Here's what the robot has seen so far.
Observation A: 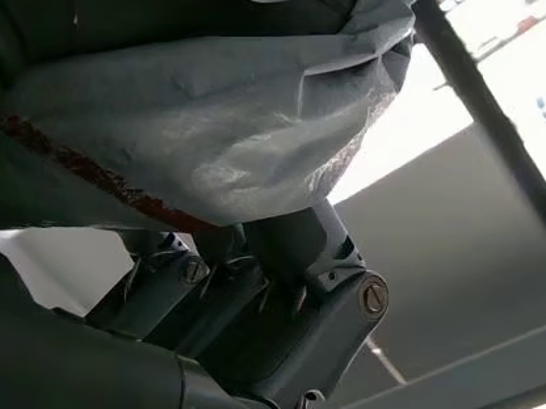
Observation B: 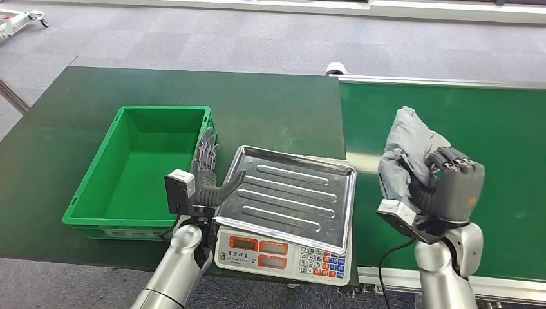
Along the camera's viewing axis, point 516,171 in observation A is 254 cm out.
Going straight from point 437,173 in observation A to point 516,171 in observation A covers 37 cm.
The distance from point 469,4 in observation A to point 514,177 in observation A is 81 cm.
